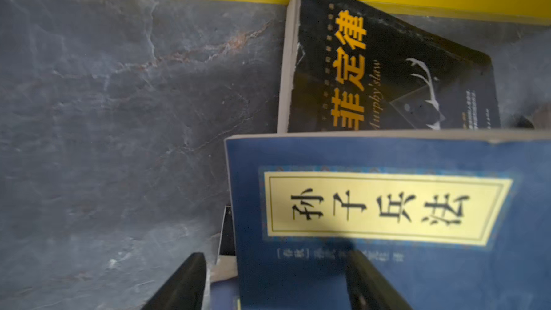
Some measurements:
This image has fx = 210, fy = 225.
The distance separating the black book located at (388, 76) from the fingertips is 15.5 cm.
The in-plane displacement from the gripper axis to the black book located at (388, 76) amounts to 9.4 cm right and 6.0 cm up.
